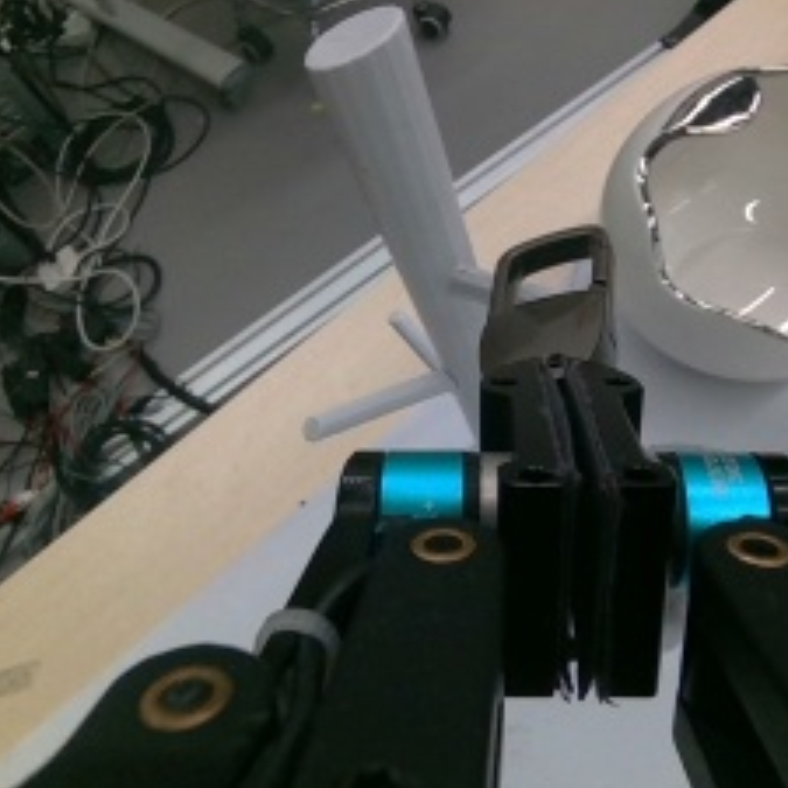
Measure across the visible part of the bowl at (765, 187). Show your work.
Physical span ≈ 13.5 cm
Edges: (765, 71), (765, 379)
Span in the image = 379 - 71 = 308 px
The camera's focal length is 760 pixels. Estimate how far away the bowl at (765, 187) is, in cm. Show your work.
Depth = focal length * physical span / span in the image = 760 * 13.5 / 308 = 33.3 cm
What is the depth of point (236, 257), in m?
1.309
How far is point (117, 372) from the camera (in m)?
1.213
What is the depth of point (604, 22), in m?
1.438
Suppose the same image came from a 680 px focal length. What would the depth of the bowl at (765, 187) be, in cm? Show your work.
Depth = focal length * physical span / span in the image = 680 * 13.5 / 308 = 29.8 cm
